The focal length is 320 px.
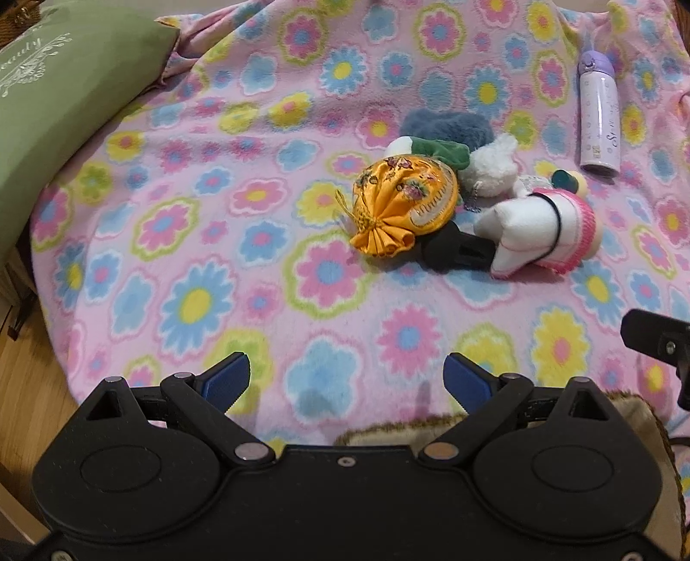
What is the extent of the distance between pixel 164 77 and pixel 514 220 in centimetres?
50.8

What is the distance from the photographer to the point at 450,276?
232 mm

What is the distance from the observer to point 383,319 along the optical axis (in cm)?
20.9

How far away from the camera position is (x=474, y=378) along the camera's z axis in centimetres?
11.2

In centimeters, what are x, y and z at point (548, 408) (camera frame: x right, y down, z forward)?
(6.2, 3.9, 8.0)

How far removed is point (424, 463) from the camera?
0.182 ft

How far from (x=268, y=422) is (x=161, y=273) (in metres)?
0.154

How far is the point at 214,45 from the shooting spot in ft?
1.141

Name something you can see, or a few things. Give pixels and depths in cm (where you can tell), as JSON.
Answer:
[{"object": "lilac bottle", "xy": [597, 117], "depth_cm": 28.9}, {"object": "orange satin pouch", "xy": [401, 207], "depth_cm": 21.2}, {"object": "green pillow", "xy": [56, 95]}, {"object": "black band", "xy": [559, 224]}, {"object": "white plush", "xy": [494, 166], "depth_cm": 25.7}, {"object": "flowered pink blanket", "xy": [194, 242], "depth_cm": 25.6}]

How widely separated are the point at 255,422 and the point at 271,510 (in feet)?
0.496

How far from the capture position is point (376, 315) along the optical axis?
0.211m

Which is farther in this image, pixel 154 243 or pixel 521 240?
pixel 154 243

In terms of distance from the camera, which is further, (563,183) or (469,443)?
(563,183)

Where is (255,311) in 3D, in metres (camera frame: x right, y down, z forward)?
(-0.065, 0.021, 0.217)

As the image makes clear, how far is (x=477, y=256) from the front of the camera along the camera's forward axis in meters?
0.230

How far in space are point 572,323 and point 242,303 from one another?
24.4 centimetres

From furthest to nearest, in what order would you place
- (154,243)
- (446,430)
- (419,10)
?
(419,10)
(154,243)
(446,430)

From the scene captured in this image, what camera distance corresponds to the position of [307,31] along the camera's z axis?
0.315 meters
